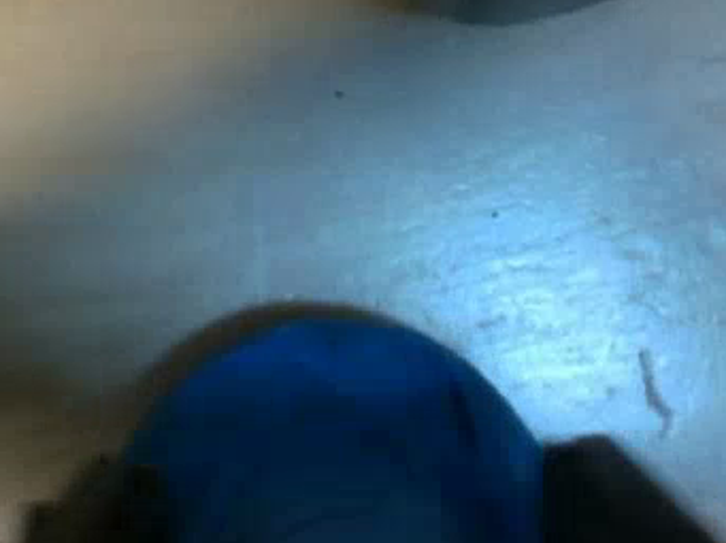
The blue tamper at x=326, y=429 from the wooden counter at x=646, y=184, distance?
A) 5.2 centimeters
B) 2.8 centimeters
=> A)
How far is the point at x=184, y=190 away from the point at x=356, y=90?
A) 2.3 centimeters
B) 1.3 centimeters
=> A)
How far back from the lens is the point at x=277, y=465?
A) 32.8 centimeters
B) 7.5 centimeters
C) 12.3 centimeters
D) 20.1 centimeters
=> C)
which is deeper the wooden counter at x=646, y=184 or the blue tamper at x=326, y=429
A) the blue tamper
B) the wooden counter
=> B)
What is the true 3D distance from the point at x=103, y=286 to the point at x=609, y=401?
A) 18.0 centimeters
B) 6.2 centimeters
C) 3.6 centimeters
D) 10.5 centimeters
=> B)
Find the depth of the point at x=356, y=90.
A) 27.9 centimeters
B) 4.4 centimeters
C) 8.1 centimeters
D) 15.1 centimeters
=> D)
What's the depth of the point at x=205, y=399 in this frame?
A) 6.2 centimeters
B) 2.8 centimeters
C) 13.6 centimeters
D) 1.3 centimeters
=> C)
